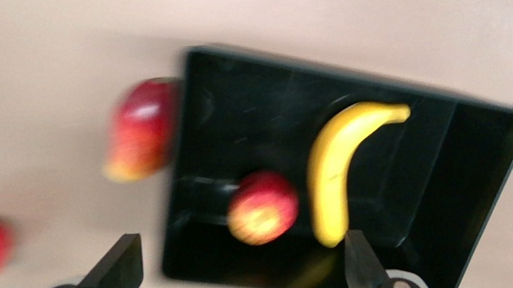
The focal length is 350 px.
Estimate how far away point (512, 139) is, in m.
0.328
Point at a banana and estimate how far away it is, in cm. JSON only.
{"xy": [340, 164], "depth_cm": 37.6}
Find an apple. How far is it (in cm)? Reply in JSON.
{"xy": [262, 207], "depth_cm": 37.3}
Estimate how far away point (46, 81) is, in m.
0.371
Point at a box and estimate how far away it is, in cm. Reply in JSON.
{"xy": [478, 160], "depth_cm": 36.3}
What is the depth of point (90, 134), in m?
0.394
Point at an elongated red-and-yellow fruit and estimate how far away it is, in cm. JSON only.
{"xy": [141, 128], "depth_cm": 33.6}
